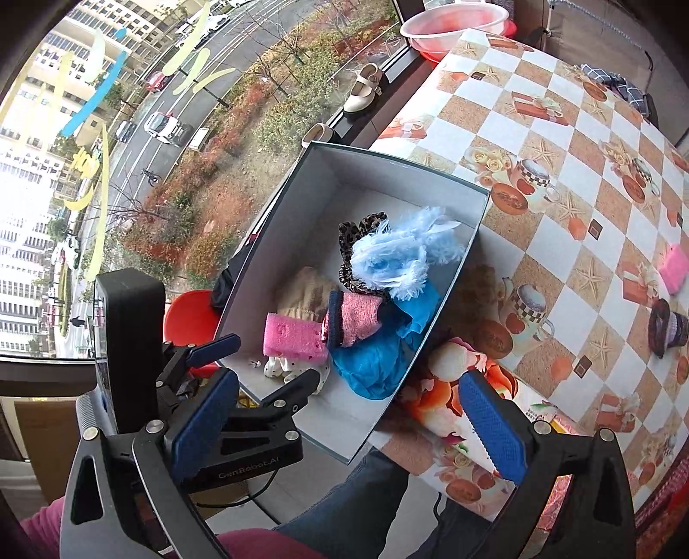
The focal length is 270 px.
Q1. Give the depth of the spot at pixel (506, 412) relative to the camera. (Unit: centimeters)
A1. roughly 7.5 centimeters

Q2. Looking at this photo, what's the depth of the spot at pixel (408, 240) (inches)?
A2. roughly 9.1 inches

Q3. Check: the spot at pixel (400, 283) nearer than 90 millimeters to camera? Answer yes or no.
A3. no

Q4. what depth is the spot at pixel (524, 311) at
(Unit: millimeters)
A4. roughly 260 millimeters

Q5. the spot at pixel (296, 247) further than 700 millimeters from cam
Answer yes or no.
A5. no

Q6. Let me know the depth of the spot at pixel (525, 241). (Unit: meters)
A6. roughly 0.266 meters

